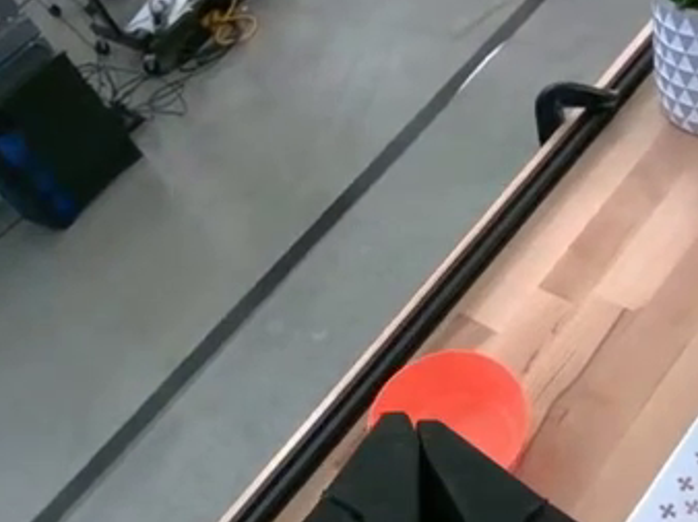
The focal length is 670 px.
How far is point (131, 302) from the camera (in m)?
2.167
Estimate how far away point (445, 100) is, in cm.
222.2
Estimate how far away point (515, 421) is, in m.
0.478
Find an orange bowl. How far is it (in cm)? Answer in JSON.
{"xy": [457, 401], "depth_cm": 51.7}
